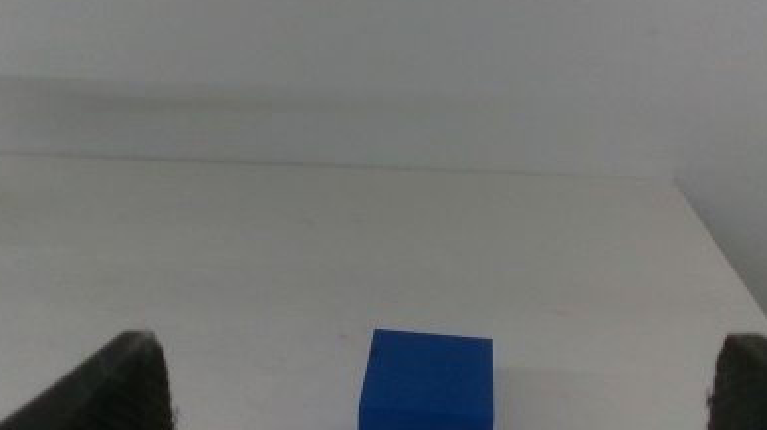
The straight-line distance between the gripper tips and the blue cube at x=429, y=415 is 211 millimetres.
